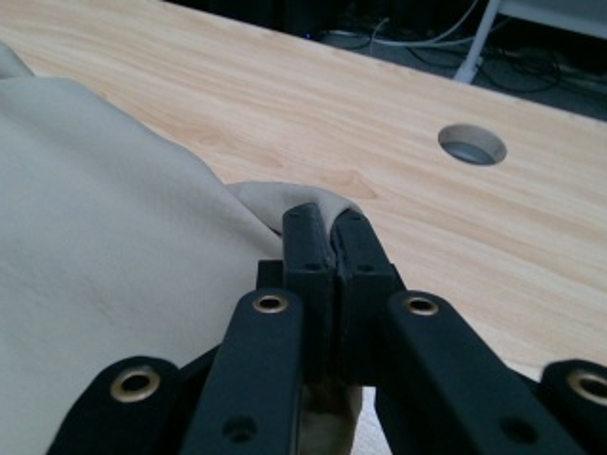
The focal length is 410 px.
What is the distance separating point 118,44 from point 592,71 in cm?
199.8

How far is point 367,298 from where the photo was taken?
79mm

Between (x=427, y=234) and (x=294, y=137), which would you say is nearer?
(x=427, y=234)

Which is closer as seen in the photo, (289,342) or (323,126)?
(289,342)

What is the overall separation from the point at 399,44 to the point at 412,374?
78.04 inches

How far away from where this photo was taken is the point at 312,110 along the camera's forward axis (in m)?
0.329

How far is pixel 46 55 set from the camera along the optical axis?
36.3 centimetres

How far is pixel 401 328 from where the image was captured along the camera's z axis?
0.219 ft

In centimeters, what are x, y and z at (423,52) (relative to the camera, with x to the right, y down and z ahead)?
(51.7, -75.6, 178.9)

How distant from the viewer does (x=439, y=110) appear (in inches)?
13.34

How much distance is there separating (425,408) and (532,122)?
1.129 ft

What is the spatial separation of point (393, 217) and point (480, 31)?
5.210 ft

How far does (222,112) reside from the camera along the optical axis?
32.1 centimetres

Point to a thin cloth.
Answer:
[59, 285]

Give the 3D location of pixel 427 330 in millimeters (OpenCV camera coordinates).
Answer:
(20, 16, 66)

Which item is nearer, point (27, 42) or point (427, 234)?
point (427, 234)

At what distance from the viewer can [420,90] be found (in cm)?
35.9

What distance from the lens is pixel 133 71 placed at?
35.4 centimetres
